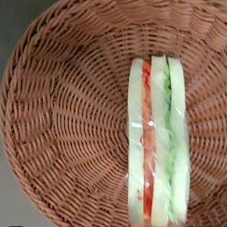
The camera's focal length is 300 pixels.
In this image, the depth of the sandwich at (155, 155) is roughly 23.6 centimeters.
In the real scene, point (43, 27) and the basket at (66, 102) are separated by 8.9 centimeters, point to point.
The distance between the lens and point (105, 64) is 30.9 centimeters.
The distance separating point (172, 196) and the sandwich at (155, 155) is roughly 3.5 centimeters.
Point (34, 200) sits 33.4 centimeters from the camera.
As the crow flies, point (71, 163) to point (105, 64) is 12.8 centimeters.
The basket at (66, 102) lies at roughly 33.3 centimeters from the camera.
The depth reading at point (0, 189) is 41.5 centimeters.
